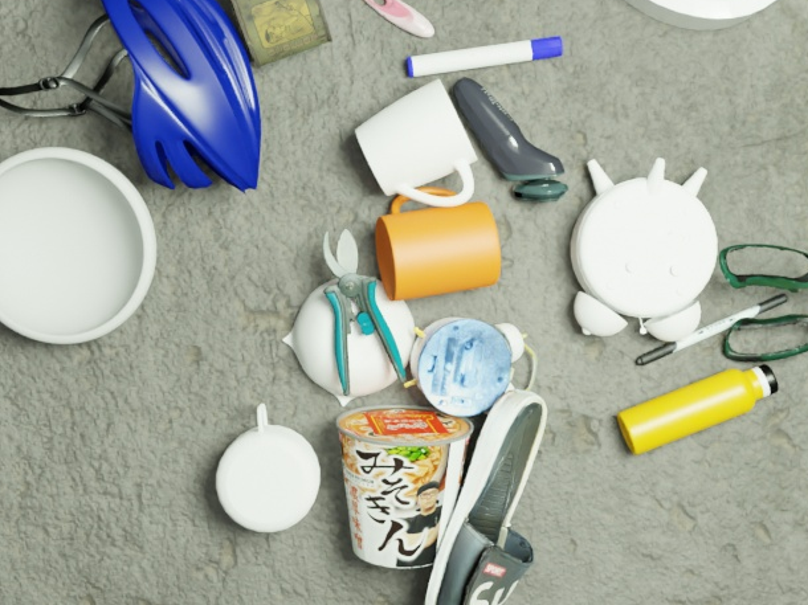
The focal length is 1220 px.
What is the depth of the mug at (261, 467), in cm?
112.1
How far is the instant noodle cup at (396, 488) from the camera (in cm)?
110.2
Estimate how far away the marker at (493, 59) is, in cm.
112.0
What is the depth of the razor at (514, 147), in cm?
111.6
